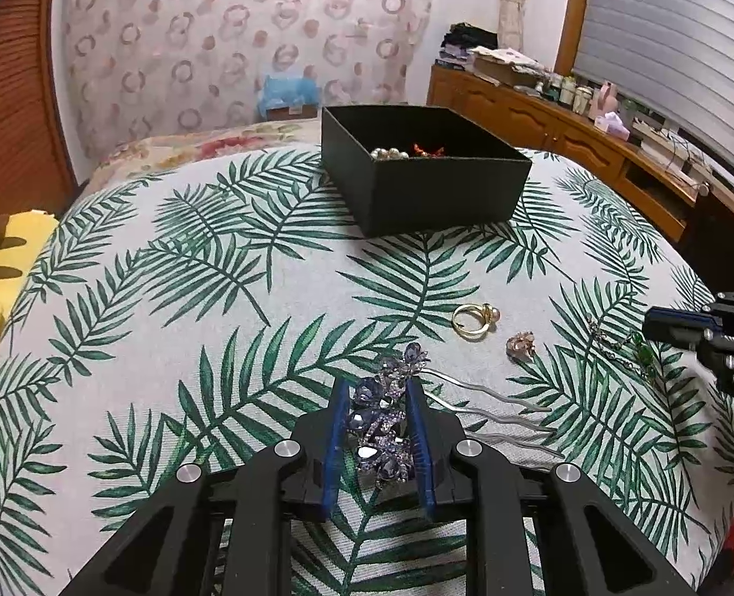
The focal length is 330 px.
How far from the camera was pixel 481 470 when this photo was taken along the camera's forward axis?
6.7 centimetres

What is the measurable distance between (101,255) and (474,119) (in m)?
1.967

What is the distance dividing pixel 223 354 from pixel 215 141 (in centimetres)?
121.4

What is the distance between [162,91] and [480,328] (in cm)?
213.9

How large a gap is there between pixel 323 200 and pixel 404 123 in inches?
4.62

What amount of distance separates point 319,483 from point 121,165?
129.6cm

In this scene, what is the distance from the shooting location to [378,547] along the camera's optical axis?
0.093 m

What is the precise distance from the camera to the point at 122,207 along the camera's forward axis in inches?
9.12

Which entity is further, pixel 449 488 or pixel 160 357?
pixel 160 357

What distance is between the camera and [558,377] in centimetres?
14.8

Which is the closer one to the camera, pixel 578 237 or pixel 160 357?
pixel 160 357

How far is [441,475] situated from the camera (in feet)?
0.232

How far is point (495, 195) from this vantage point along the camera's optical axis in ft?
0.712

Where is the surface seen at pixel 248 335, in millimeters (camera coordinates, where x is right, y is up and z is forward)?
(-58, -18, 153)

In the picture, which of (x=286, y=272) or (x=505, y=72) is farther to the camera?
(x=505, y=72)

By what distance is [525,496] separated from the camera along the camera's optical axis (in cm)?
6.1

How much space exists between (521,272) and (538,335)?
53 millimetres

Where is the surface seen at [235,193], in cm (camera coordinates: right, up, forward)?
(-10.8, 8.6, 24.4)

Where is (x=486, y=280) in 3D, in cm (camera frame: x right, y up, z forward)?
(7.4, 1.1, 19.3)

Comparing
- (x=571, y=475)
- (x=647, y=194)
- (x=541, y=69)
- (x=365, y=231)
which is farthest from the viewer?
(x=541, y=69)

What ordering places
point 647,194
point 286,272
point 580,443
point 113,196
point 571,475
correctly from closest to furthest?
1. point 571,475
2. point 580,443
3. point 286,272
4. point 113,196
5. point 647,194

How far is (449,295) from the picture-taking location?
18.2 cm

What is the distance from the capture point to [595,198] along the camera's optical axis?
1.036 feet
